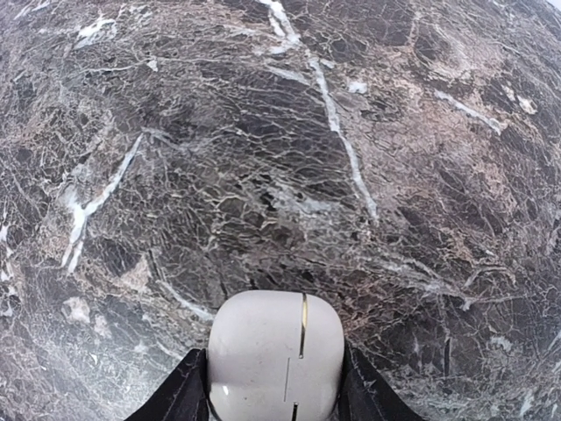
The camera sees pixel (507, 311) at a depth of 103 millimeters.
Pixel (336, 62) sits 128 millimeters from the camera.
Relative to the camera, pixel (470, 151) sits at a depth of 118 millimeters.
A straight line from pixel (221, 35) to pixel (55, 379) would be 188 millimeters long.
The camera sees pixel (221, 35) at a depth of 133 millimeters.
